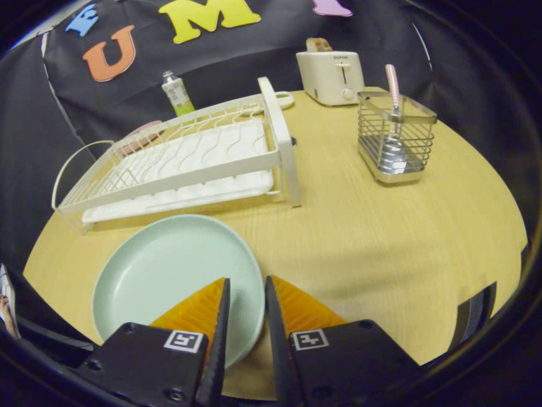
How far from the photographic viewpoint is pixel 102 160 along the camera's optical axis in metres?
0.314

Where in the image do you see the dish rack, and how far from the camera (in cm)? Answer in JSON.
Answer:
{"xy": [193, 158], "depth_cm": 33.7}

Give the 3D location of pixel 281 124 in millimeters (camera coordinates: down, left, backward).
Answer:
(-80, -11, -167)

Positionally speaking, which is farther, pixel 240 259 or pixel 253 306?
pixel 240 259

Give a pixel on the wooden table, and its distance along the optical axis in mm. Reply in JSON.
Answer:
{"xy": [373, 252], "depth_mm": 160}

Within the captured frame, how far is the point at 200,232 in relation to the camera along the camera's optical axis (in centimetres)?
19.7

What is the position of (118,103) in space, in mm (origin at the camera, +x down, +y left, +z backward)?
(-523, 669, -592)

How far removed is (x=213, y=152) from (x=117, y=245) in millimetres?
243

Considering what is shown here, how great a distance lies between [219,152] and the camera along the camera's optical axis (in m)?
0.334

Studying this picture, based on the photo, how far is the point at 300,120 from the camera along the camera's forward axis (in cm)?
41.4

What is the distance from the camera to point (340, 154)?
0.951 feet

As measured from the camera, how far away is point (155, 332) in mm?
56

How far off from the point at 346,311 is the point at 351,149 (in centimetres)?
27.0

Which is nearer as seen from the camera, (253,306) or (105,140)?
(253,306)

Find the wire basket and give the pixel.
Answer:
[397,139]

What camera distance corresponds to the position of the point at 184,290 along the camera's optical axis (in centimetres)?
15.9

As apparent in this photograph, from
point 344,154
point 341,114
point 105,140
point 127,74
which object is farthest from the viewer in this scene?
point 105,140

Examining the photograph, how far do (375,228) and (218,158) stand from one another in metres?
0.263

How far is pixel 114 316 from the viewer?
134mm

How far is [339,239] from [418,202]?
0.391 feet
